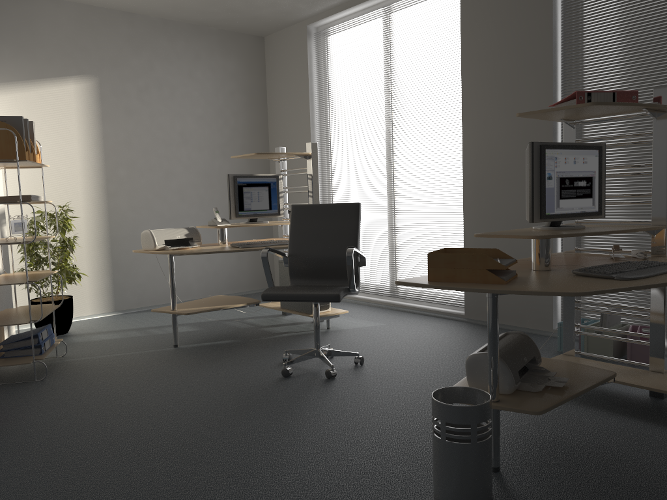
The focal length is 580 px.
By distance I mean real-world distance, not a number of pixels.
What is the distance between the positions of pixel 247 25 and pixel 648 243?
4.60m

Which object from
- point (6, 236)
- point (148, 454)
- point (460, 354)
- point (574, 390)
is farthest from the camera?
point (6, 236)

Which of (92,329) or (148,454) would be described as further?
(92,329)

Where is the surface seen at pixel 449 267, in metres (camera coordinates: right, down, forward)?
(0.46, 0.07, 2.29)

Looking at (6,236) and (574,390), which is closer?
(574,390)

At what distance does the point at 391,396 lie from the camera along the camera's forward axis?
3.12 meters

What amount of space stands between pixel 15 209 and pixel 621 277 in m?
4.94

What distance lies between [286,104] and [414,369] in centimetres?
394

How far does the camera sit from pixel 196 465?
94.0 inches

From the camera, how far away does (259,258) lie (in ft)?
22.5

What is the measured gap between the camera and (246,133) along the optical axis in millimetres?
6670

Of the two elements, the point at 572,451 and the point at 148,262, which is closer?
the point at 572,451

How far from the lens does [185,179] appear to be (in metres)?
6.20

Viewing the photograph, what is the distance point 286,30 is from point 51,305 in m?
3.94

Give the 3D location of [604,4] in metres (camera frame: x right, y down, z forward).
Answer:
(1.83, -1.65, 3.89)

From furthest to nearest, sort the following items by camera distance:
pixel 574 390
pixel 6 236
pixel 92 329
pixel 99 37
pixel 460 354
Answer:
pixel 99 37 > pixel 92 329 > pixel 6 236 > pixel 460 354 > pixel 574 390

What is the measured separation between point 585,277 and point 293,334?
8.98 ft

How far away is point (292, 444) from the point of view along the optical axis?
8.39 feet

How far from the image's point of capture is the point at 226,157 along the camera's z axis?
651cm

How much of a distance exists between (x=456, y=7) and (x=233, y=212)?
2518 millimetres

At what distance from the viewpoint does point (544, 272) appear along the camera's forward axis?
8.11 ft

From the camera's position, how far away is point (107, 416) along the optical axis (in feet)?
9.74

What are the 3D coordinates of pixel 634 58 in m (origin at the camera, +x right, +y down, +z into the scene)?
(1.97, -1.26, 3.78)
